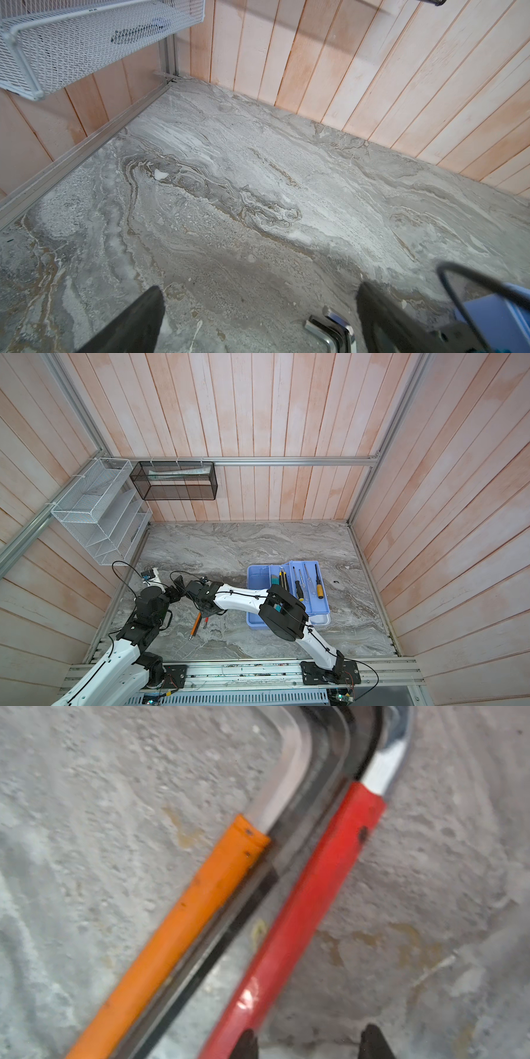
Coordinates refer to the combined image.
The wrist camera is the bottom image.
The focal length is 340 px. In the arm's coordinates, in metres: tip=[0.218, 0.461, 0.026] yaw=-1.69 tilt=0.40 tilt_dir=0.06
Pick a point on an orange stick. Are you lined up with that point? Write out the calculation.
Orange stick: at (165, 956)
Where the gripper would land: (303, 1021)
Offset right in the picture ≈ -0.039 m
Offset up in the picture ≈ 0.023 m
Picture right, in the arm's axes = (cos(yaw), sin(yaw)) = (cos(-1.69), sin(-1.69)) = (-0.119, -0.993)
Picture up, in the arm's axes = (-sin(yaw), cos(yaw)) = (0.993, -0.119)
Move = offset right * picture right + offset up * picture up = -0.039 * (-0.119, -0.993) + 0.023 * (0.993, -0.119) = (0.027, 0.036) m
New position = tip + move = (0.218, 0.461) + (0.027, 0.036) = (0.245, 0.497) m
Distance to move = sqrt(0.027^2 + 0.036^2) = 0.045 m
Lined up (within 0.02 m)? 0.045 >= 0.02, so no
